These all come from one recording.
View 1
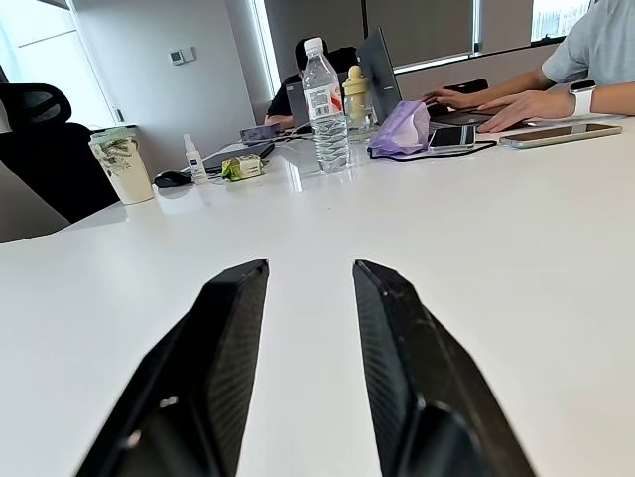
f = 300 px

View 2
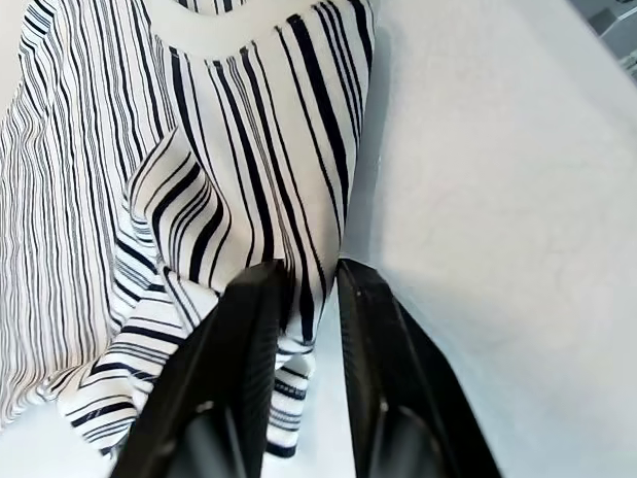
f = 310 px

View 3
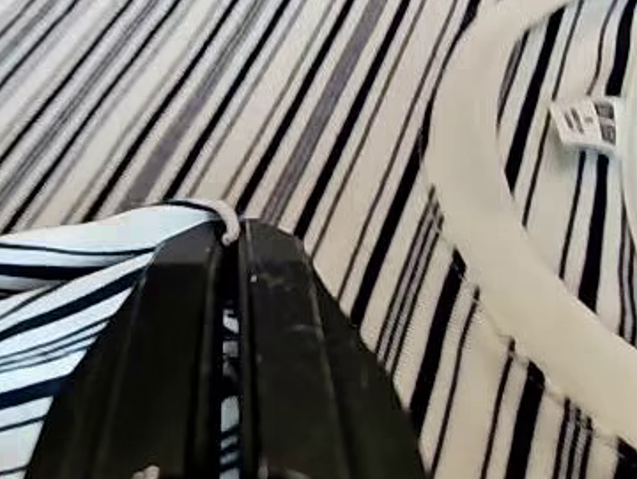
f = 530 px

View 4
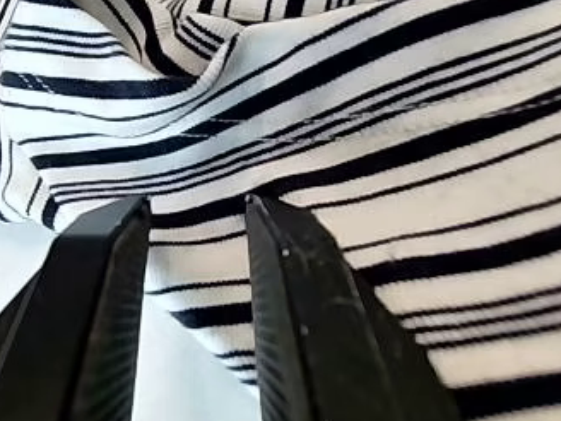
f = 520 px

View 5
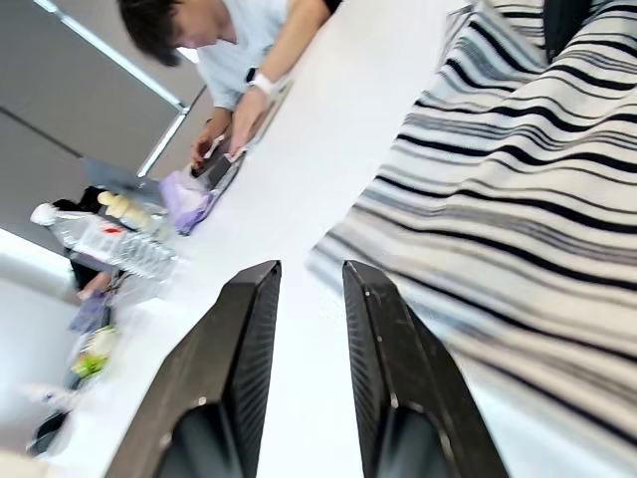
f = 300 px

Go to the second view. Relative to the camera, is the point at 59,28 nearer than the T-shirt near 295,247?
no
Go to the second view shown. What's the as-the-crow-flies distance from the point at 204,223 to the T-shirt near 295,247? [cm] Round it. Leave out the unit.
4
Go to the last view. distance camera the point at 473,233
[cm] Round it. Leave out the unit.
13
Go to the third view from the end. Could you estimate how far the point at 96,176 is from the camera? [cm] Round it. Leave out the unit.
16
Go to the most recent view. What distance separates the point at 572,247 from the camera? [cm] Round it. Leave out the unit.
11
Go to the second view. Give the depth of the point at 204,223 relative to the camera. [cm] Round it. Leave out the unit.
11
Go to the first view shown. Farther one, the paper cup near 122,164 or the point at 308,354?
paper cup near 122,164
